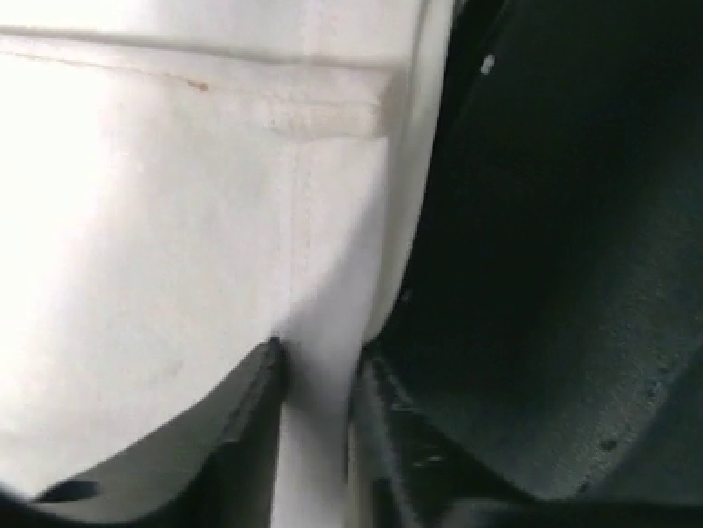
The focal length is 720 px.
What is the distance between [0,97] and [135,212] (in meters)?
0.04

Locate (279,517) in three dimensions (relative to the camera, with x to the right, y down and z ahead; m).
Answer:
(-0.016, 0.056, 0.156)

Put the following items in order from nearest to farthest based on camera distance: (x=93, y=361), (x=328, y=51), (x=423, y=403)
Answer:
(x=423, y=403) < (x=328, y=51) < (x=93, y=361)

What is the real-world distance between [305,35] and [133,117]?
0.04m

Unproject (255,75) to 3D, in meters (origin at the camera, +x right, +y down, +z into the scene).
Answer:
(-0.018, -0.035, 0.133)

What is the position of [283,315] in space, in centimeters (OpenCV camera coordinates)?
(-1.4, 1.1, 14.4)

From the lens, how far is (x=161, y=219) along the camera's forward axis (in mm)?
146

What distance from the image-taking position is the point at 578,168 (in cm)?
13.3

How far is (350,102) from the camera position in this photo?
131 millimetres

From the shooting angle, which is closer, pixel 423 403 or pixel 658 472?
pixel 423 403

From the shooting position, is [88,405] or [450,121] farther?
[88,405]

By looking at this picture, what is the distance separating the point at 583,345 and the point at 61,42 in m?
0.12

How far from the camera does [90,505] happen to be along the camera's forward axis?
2.77 inches

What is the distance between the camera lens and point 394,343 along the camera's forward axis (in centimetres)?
14.8

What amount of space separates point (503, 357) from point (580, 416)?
20 mm

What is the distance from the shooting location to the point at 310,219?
13.7 cm

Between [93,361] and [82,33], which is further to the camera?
[93,361]

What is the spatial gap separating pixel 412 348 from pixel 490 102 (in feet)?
0.17

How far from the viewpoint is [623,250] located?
0.443 feet

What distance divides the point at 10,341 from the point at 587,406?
127mm

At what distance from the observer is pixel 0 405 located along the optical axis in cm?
16.6

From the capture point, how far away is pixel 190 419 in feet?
0.33

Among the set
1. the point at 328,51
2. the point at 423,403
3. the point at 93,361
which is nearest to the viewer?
the point at 423,403
